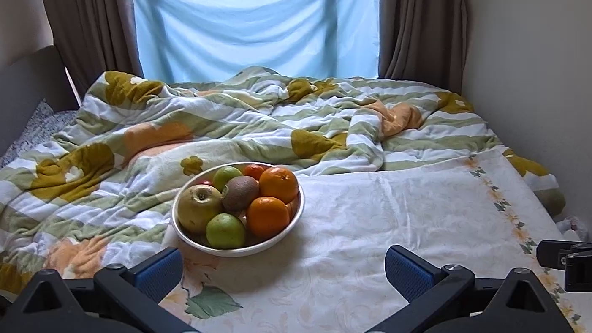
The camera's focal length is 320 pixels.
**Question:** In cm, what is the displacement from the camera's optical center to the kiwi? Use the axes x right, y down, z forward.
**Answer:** (-5.6, 2.2, 41.4)

